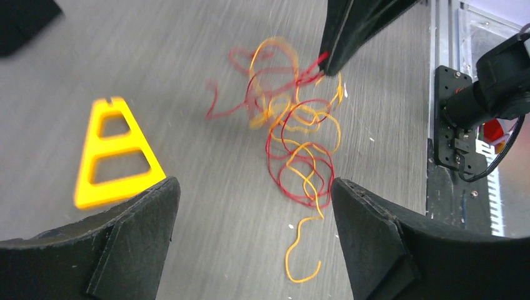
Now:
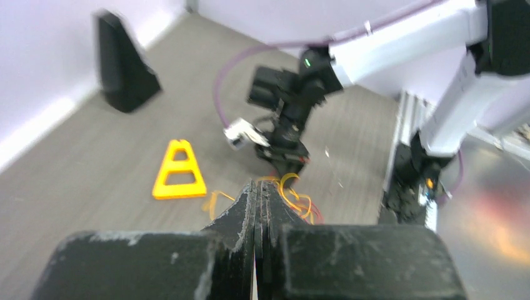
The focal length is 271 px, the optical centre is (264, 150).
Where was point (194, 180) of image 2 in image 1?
[146, 167]
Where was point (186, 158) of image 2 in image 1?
[126, 130]
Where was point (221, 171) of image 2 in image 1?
[190, 143]
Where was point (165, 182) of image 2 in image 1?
[96, 178]
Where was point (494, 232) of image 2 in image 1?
out of view
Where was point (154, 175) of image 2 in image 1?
[73, 169]
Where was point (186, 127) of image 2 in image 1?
[117, 74]
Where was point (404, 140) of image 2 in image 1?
[444, 63]
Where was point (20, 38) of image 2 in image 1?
out of view
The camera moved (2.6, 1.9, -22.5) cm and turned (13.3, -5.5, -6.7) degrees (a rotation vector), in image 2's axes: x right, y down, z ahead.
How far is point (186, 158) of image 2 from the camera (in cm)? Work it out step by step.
Same point in image 1: (126, 130)
Lens distortion: small
Without the rotation = (126, 130) rotated by (-13.3, 5.5, 6.7) degrees = (156, 179)
Parallax in x = 156 - 186 = -30 px
Pixels from centre = 156 - 264 = -108 px
Depth = (focal length * move right - pixels from centre * move ahead) / parallax = (271 * 2.6 - (-108) * (-22.5)) / (-30) = (704.6 - 2430) / (-30) = -1725.4 / (-30) = 57.5 cm
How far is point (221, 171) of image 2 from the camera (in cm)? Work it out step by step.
Same point in image 1: (190, 143)
Lens distortion: small
Without the rotation = (190, 143) rotated by (-13.3, 5.5, 6.7) degrees = (214, 199)
Parallax in y = 199 - 171 = 28 px
Pixels from centre = 199 - 150 = 49 px
Depth = (focal length * move down - pixels from centre * move ahead) / parallax = (271 * 1.9 - 49 * (-22.5)) / 28 = (514.9 - (-1102.5)) / 28 = 1617.4 / 28 = 57.8 cm
